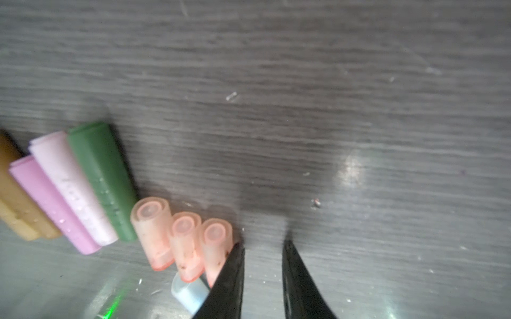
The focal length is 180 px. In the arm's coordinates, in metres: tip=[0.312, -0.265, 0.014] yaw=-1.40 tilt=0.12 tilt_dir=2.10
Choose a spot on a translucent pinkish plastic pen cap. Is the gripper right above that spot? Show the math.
Translucent pinkish plastic pen cap: at (151, 218)
Spot straight below the gripper: (261, 247)
Error right in the image: about -0.048 m
Error up in the image: about 0.028 m
Image right, in the arm's axes = (cos(yaw), sin(yaw)) = (cos(-1.40), sin(-1.40)) = (0.170, -0.985)
Image up, in the arm's axes = (-sin(yaw), cos(yaw)) = (0.985, 0.170)
Move = error right * image right + error up * image up = -0.048 * (0.170, -0.985) + 0.028 * (0.985, 0.170) = (0.019, 0.052) m
New position = tip + move = (0.312, -0.265) + (0.019, 0.052) = (0.331, -0.213) m
Length of the move = sqrt(0.019^2 + 0.052^2) = 0.055 m
Lined up (within 0.02 m)? 0.055 >= 0.02, so no
